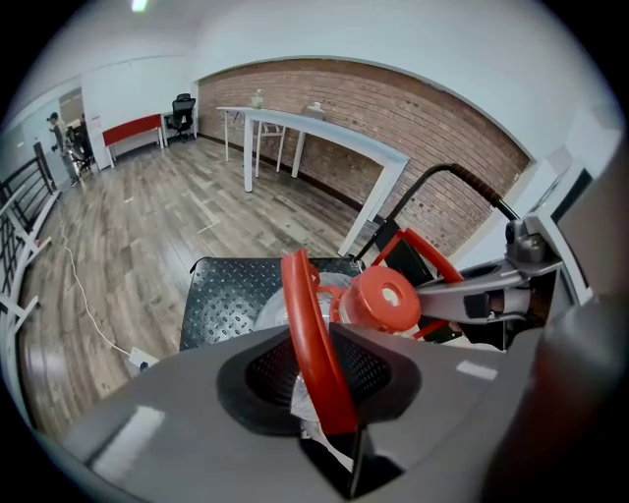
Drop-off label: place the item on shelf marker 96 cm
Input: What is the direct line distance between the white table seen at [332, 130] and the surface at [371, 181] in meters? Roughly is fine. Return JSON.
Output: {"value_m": 0.88}
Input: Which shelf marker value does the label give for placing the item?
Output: The label gives a shelf marker of 96 cm.
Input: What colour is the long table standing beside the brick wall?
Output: The long table is white.
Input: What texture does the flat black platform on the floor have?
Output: A raised tread pattern
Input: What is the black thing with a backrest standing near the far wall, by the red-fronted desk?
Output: It is an office chair.
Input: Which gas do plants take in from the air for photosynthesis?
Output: Carbon dioxide
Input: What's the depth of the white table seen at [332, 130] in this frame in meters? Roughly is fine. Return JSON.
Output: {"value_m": 0.62}
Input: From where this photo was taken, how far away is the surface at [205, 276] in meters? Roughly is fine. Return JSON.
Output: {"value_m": 0.56}
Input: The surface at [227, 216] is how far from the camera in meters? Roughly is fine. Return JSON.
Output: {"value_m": 1.05}
